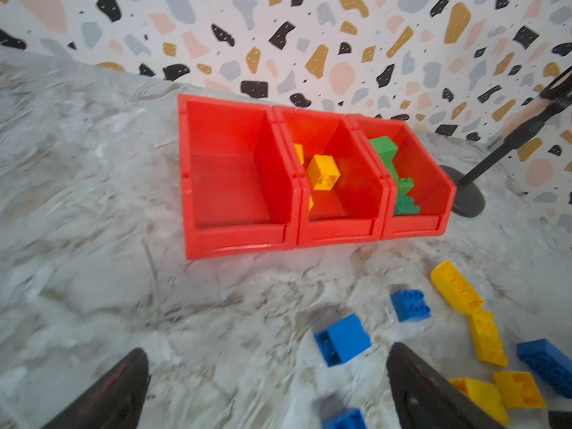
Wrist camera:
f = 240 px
(1) If the screen darkens row by row starting at the top, which of the yellow brick located at x=460, y=295 or the yellow cube located at x=323, y=170 goes dark first?
Solution: the yellow cube
(2) If a person described the yellow cube located at x=323, y=170 as being to the left of the yellow brick located at x=460, y=295 here, did they get it right?
Solution: yes
(3) When the yellow cube located at x=323, y=170 and the yellow brick located at x=460, y=295 are slid together sideways, which edge of the yellow cube located at x=323, y=170 makes contact, left or right?
Solution: right
(4) Suppose you tipped the photo onto its side so its top edge faced right. Which of the yellow brick located at x=460, y=295 or the yellow cube located at x=323, y=170 would sit nearer the right edge?
Solution: the yellow cube
